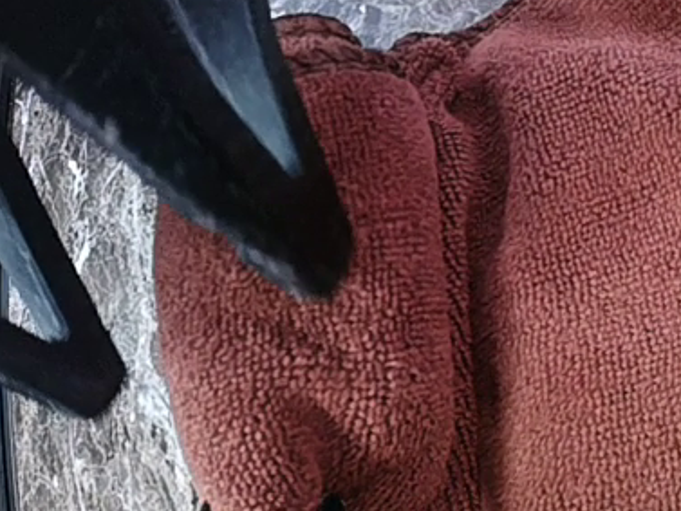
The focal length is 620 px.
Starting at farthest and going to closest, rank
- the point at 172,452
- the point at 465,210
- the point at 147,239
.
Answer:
the point at 147,239, the point at 172,452, the point at 465,210

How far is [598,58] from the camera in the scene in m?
0.092

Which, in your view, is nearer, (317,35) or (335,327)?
(335,327)

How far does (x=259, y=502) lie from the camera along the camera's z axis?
0.076 metres

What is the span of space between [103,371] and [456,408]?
0.062m

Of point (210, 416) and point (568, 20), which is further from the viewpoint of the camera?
point (568, 20)

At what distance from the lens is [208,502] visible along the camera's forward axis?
0.080m

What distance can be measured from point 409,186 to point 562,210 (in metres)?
0.024

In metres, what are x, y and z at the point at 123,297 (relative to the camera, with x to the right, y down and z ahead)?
(-0.075, 0.015, 0.207)

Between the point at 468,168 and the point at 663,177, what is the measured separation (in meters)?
0.033

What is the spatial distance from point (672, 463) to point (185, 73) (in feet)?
0.260

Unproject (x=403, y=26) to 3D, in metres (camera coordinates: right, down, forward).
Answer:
(0.017, -0.056, 0.146)

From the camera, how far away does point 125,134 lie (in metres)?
0.059

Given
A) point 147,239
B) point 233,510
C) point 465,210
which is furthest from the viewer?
point 147,239

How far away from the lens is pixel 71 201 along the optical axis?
0.846ft

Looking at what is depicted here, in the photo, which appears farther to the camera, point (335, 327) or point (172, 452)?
point (172, 452)

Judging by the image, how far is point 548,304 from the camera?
0.091 meters

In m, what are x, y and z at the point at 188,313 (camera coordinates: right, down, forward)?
(-0.022, 0.009, 0.089)

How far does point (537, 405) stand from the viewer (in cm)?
8.8

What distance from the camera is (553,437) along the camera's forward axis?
0.086 metres

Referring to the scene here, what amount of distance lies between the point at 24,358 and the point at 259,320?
4.3 centimetres

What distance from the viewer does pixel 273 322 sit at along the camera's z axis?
0.279ft

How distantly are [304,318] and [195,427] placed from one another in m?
0.021
